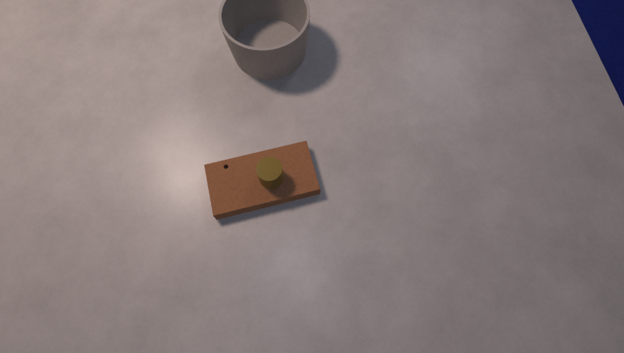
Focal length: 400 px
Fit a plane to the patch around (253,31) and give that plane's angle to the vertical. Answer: approx. 90 degrees
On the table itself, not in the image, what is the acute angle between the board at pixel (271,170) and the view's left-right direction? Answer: approx. 15 degrees
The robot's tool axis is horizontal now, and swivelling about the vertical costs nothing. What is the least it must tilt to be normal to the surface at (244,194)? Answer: approx. 90 degrees
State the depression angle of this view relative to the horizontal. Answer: approx. 69 degrees
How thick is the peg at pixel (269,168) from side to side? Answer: approx. 1.2 inches
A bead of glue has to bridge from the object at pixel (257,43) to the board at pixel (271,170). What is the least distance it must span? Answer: approx. 4.4 inches
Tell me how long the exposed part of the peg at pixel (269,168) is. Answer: approx. 1.1 inches
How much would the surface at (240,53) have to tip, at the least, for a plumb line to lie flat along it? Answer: approx. 5 degrees
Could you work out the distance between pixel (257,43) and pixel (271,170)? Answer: approx. 8.9 inches
